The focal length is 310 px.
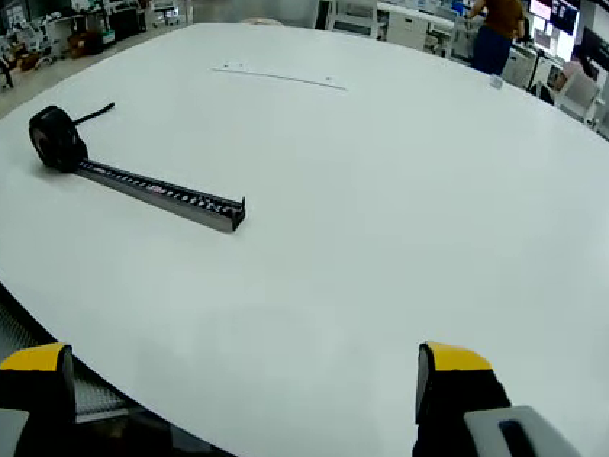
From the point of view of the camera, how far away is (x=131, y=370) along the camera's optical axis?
18.0cm

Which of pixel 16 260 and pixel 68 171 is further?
pixel 68 171

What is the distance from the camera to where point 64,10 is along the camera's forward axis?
296.9cm

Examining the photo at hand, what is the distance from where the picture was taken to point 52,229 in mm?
249

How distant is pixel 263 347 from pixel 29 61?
5635 millimetres

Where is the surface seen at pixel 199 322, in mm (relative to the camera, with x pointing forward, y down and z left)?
(217, 73, 77)

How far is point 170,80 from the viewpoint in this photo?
0.540 meters

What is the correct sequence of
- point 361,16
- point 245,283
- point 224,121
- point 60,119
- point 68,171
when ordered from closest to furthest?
point 245,283, point 60,119, point 68,171, point 224,121, point 361,16

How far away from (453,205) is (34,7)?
6640 millimetres

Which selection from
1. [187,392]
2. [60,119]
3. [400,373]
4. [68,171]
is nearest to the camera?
[187,392]

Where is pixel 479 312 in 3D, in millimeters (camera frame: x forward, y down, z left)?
(249, 80, -167)

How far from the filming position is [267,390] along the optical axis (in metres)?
0.190

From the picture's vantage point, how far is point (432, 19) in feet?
8.132

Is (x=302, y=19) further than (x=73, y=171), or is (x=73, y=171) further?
(x=302, y=19)

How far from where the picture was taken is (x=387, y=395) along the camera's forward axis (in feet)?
0.641

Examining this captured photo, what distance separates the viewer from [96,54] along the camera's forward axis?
10.521 ft

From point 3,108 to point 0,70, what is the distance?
1540mm

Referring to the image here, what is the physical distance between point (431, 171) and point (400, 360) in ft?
0.866

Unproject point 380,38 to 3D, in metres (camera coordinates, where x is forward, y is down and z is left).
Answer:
(2.609, -1.864, -0.855)

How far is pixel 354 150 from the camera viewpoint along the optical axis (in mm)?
403

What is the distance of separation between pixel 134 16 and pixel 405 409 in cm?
571.0

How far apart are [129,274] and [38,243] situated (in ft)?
0.423

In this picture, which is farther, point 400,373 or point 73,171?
point 73,171
